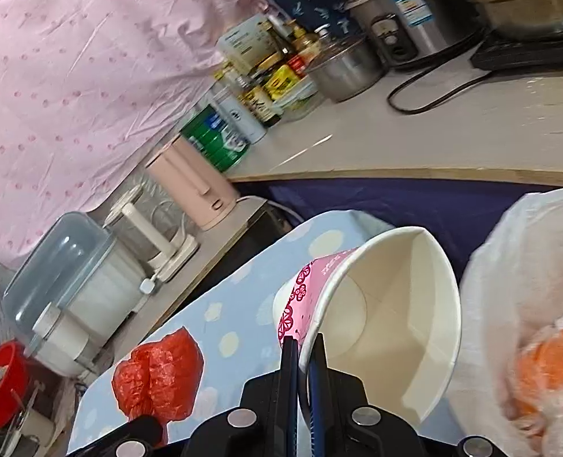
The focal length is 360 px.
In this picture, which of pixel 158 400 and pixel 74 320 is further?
pixel 74 320

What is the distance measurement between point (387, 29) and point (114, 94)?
2.560ft

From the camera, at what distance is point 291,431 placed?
0.077 metres

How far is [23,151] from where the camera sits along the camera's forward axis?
2.688ft

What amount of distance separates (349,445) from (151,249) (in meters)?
0.886

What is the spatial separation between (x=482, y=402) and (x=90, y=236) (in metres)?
0.904

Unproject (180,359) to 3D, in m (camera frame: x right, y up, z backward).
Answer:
(-0.056, -0.070, -0.179)

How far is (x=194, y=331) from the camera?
0.508m

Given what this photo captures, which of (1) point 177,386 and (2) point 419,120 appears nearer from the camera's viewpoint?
(1) point 177,386

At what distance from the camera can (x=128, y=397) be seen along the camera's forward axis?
16.6 cm

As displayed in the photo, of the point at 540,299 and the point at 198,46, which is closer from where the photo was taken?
the point at 540,299

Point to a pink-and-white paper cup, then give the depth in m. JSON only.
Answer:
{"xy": [382, 316], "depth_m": 0.168}

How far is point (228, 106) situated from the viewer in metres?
1.005

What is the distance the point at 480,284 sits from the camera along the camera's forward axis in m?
0.219

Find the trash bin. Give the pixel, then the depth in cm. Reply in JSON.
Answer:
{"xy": [503, 276], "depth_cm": 23.8}

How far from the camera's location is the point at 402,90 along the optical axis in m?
0.616

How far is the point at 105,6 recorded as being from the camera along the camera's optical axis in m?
0.871

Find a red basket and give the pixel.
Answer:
[6,387]

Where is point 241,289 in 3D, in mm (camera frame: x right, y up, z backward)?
(-58, -87, -513)

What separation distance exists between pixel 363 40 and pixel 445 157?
478mm
